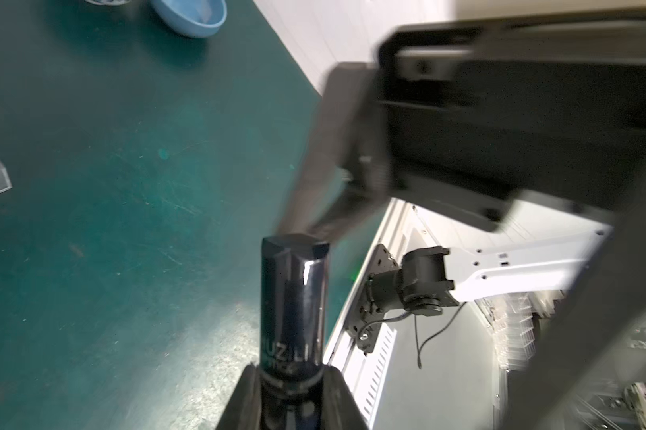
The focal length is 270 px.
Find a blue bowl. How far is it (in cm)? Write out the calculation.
Position in the image: (189, 25)
Opposite edges: (162, 19), (225, 19)
Span in the image = 225 - 162 = 63 px
True span ~ 8.9 cm
Depth = focal length * true span / span in the image = 270 * 8.9 / 63 = 38.1 cm
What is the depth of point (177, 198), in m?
0.32
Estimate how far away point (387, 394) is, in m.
0.45
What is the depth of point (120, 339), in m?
0.25
